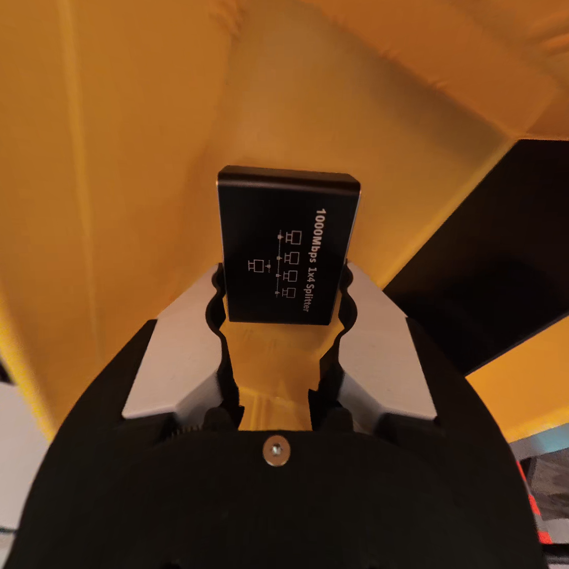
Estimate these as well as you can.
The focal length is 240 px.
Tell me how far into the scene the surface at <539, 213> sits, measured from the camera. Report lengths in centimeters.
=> 8.6
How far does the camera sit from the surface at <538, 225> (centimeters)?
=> 8.5
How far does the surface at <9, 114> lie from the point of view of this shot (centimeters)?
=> 4.1
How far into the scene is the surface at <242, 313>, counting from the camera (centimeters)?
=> 14.0
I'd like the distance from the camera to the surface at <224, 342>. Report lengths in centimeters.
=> 8.1
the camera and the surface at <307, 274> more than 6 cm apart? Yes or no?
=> yes
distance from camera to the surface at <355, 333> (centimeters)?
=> 8.4
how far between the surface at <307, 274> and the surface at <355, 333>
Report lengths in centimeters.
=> 4.9
